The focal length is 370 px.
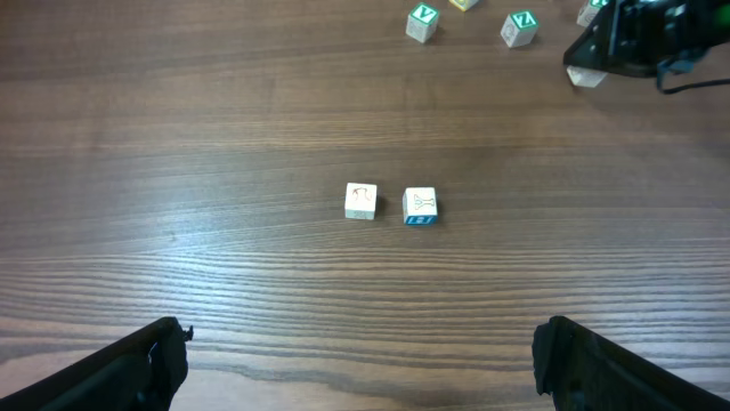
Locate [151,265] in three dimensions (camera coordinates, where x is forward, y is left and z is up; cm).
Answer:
(37.9, 22.2, -6.1)

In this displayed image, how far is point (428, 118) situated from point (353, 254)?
0.19m

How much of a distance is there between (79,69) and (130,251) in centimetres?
26.2

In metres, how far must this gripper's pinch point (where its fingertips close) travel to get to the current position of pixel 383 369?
0.28

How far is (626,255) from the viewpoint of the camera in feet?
1.28

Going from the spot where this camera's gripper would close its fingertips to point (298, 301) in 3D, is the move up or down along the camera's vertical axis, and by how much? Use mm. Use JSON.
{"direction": "down", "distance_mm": 62}

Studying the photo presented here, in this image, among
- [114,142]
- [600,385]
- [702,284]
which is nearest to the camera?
[600,385]

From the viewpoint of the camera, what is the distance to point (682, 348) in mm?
360

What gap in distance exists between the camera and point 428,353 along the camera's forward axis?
0.35 meters

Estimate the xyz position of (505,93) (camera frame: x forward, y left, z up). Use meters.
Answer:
(0.459, -0.174, 0.141)

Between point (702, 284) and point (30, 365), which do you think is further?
point (702, 284)

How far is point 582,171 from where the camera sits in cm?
42.3

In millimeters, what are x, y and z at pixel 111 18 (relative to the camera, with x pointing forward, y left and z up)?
(491, 342, 252)

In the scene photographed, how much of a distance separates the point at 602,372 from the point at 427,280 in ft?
1.02

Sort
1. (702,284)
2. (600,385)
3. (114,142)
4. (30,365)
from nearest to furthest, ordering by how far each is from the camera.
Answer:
(600,385) → (30,365) → (702,284) → (114,142)

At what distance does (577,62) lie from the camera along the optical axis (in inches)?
16.83

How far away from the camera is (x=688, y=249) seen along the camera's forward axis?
0.39 meters

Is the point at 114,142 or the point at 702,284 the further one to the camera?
the point at 114,142

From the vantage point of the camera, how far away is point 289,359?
0.35 m

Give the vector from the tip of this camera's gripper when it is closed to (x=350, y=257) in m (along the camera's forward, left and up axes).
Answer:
(0.290, 0.015, -0.019)

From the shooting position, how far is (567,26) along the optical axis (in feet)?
1.64

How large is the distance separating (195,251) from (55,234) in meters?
0.15

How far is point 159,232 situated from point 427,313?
0.29m

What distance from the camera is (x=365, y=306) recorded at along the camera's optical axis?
1.209 ft

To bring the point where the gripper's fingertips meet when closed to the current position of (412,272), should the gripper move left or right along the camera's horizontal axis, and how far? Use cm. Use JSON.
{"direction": "right", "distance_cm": 4.9}

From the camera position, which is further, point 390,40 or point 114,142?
point 390,40

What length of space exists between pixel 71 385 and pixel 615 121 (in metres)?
0.54
